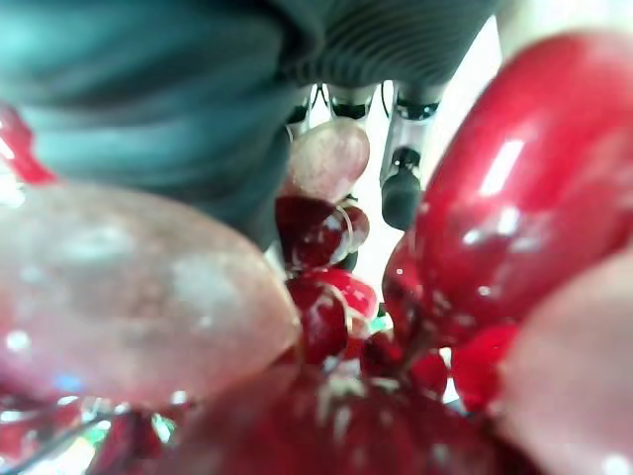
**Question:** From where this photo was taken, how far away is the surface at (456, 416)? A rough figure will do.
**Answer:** Roughly 8 centimeters.

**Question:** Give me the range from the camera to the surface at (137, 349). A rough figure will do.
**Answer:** Roughly 7 centimeters.

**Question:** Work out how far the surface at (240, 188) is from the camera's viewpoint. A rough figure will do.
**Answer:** Roughly 7 centimeters.

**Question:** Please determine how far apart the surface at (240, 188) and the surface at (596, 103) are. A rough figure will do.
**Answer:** Roughly 8 centimeters.

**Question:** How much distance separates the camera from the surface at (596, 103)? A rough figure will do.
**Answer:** Roughly 7 centimeters.

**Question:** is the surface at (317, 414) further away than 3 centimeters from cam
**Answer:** Yes.

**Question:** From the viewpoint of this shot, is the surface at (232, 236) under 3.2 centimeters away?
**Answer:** No.

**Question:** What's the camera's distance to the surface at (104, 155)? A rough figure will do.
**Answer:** Roughly 5 centimeters.

